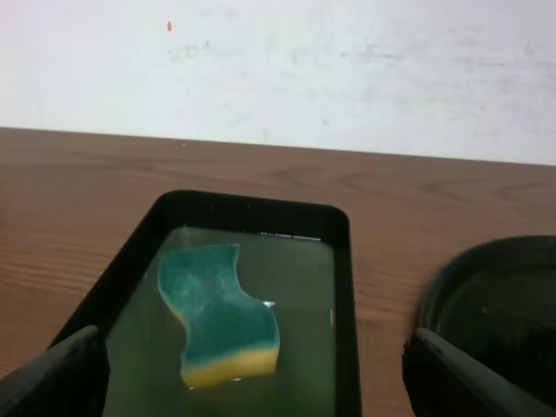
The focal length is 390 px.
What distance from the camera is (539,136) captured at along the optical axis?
0.578m

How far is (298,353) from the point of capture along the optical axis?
284 millimetres

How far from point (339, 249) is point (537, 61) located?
1.285 ft

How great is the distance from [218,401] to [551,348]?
24.9 cm

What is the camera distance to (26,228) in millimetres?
394

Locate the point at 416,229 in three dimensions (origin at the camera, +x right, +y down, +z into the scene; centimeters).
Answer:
(14.9, 2.3, 43.6)

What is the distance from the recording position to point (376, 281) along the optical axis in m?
0.360

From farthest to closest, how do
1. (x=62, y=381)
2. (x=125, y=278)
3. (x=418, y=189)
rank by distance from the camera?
(x=418, y=189) > (x=125, y=278) > (x=62, y=381)

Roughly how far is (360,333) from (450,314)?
2.99 inches

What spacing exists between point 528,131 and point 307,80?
1.063 feet

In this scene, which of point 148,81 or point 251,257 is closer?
point 251,257

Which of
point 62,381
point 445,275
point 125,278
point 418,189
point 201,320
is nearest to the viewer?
point 62,381

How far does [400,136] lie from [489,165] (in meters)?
0.136

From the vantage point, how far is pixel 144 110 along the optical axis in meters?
0.591

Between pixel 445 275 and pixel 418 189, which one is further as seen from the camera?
pixel 418 189

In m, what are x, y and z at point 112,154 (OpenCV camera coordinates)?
(-0.241, -0.078, 0.557)

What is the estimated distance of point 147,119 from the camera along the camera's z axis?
0.598 meters

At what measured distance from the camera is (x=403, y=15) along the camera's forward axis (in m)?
0.504

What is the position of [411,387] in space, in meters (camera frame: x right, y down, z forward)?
(0.032, 0.043, 0.095)

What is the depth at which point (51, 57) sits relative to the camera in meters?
0.560

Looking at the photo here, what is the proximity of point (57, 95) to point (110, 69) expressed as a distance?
10.4cm

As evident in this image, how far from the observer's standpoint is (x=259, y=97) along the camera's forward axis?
0.568 m
